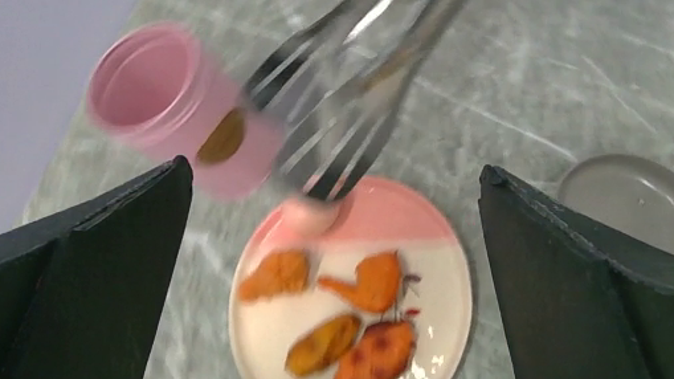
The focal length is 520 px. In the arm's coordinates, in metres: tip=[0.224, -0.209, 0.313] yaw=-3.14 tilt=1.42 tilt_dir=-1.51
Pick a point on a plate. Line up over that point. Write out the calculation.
Plate: pixel (387, 216)
Spot straight below the gripper: (483, 325)
Error right in the picture: about -0.071 m
Error up in the picture: about 0.090 m
Picture right, in the arm's axes = (cos(yaw), sin(yaw)) = (cos(-3.14), sin(-3.14)) = (-1.000, -0.002)
Picture up, in the arm's axes = (-sin(yaw), cos(yaw)) = (0.002, -1.000)
Move = error right * picture right + error up * picture up = -0.071 * (-1.000, -0.002) + 0.090 * (0.002, -1.000) = (0.071, -0.090) m
Goal = tip + move = (0.224, -0.209) + (0.071, -0.090) = (0.295, -0.299) m
Distance to move = sqrt(0.071^2 + (-0.090)^2) = 0.115 m
Lined up before the move (within 0.02 m)? 0.115 >= 0.02, so no
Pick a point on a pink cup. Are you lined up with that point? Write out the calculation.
Pink cup: pixel (160, 94)
Spot straight below the gripper: (483, 325)
Error right in the picture: about -0.268 m
Error up in the picture: about 0.201 m
Picture right, in the arm's axes = (cos(yaw), sin(yaw)) = (cos(-3.14), sin(-3.14)) = (-1.000, -0.002)
Picture up, in the arm's axes = (-sin(yaw), cos(yaw)) = (0.002, -1.000)
Move = error right * picture right + error up * picture up = -0.268 * (-1.000, -0.002) + 0.201 * (0.002, -1.000) = (0.268, -0.200) m
Goal = tip + move = (0.224, -0.209) + (0.268, -0.200) = (0.492, -0.409) m
Distance to move = sqrt(0.268^2 + (-0.200)^2) = 0.334 m
Lined up (within 0.02 m)? 0.334 >= 0.02, so no
